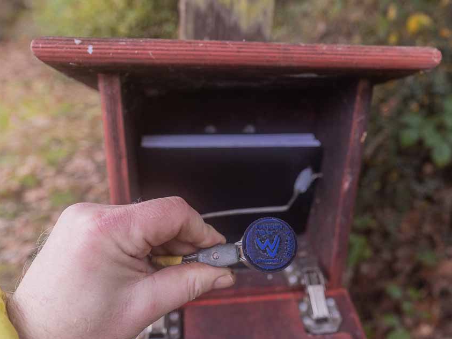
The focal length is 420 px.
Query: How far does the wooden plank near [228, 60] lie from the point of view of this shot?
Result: I'd say 270 mm.
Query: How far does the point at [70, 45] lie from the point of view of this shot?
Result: I'd say 253 mm.
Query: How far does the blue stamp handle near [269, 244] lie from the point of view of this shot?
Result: I'd say 268 mm.
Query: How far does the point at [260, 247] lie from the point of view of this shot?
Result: I'd say 266 mm.
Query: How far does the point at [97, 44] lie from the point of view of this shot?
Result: I'd say 255 mm.
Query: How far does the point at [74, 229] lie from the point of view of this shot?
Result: I'd say 242 mm.
